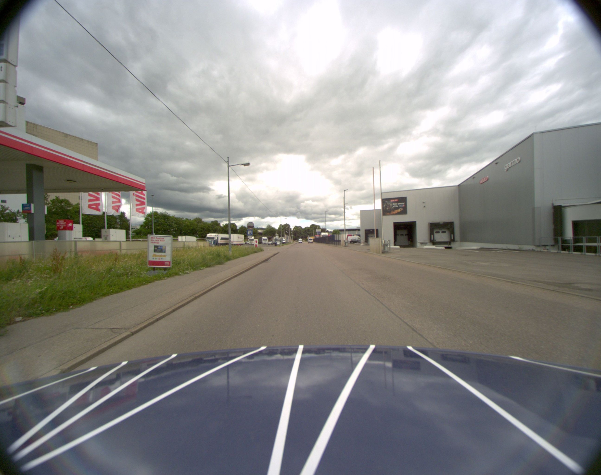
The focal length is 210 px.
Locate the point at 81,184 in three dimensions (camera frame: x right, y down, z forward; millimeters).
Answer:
(-13430, -3345, 12905)

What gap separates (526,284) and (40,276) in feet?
48.6

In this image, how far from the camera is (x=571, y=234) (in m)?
15.4

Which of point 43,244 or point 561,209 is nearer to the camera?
point 43,244

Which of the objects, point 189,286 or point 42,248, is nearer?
point 189,286

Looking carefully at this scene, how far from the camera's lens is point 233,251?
1963 cm

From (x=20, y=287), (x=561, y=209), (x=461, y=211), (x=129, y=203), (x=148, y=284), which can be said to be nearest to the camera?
(x=20, y=287)

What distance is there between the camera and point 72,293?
539 centimetres

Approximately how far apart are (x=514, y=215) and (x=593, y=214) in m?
5.76

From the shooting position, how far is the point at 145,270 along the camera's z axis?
8474 mm

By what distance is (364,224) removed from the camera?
60.3m

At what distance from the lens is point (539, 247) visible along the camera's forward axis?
55.7 feet

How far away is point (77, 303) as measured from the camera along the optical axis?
5.03 meters

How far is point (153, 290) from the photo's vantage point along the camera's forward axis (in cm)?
666

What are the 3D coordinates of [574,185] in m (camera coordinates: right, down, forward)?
(20.82, -4.16, 16.10)

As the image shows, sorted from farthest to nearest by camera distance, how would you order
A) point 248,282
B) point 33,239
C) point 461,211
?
1. point 461,211
2. point 33,239
3. point 248,282

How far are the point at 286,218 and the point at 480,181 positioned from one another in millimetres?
41908

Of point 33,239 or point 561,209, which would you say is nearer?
point 33,239

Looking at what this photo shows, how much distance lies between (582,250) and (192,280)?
22.4 m

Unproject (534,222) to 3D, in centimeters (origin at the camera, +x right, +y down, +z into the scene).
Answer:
(1867, -138, 1693)

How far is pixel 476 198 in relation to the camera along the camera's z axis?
27689 millimetres

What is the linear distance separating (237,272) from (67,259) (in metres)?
6.34

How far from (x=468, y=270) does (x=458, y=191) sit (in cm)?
3116
